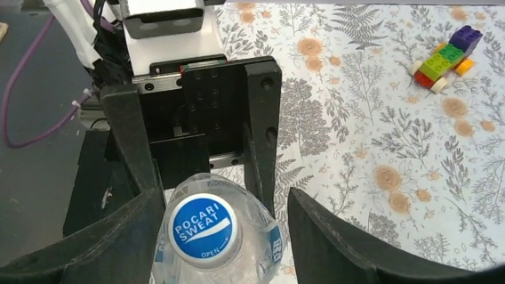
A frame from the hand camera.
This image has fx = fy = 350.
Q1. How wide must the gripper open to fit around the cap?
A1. 2.9 centimeters

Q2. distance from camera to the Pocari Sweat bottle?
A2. 13.8 centimeters

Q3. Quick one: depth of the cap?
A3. 14.0 centimeters

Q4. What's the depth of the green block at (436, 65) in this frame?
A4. 55.5 centimeters

